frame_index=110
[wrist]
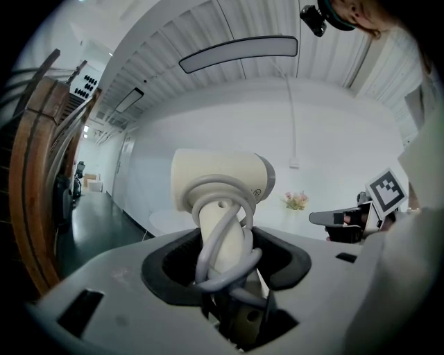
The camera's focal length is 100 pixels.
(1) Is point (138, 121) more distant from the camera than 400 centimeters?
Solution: no
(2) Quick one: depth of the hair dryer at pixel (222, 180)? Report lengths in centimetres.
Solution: 9.6 centimeters
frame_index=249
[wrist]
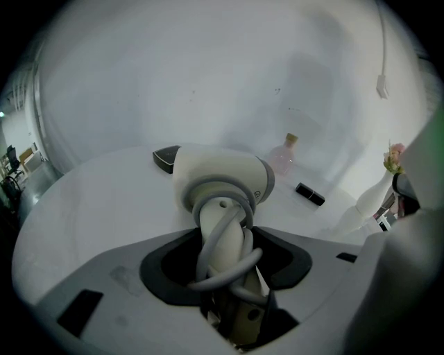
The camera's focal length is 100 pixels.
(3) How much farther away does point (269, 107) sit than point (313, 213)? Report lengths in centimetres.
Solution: 9.1 centimeters
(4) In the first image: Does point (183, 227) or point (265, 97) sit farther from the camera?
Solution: point (265, 97)
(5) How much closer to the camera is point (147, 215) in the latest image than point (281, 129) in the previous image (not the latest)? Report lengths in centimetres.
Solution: 79.4 centimeters
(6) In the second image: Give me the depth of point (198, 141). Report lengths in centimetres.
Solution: 33.5 centimeters
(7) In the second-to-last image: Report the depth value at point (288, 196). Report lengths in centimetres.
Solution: 62.2 centimeters
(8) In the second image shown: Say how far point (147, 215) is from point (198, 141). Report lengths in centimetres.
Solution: 28.4 centimeters
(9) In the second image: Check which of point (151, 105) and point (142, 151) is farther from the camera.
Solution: point (151, 105)
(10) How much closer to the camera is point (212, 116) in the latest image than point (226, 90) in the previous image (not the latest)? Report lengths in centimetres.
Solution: 92.4 centimeters
